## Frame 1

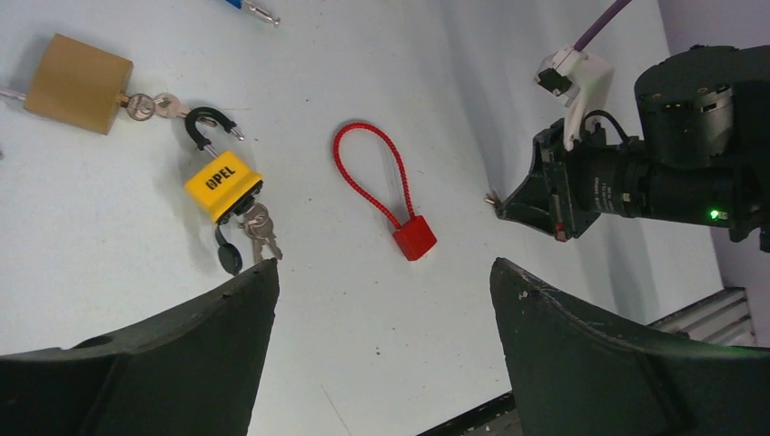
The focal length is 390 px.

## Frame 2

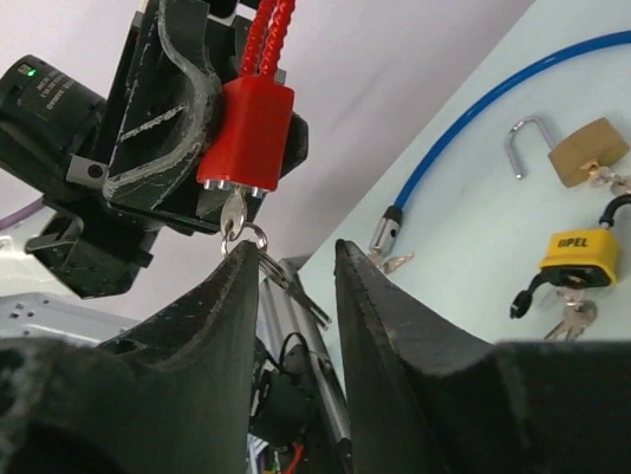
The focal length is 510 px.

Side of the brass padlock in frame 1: left.
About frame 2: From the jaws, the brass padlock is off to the right as seen in the photo.
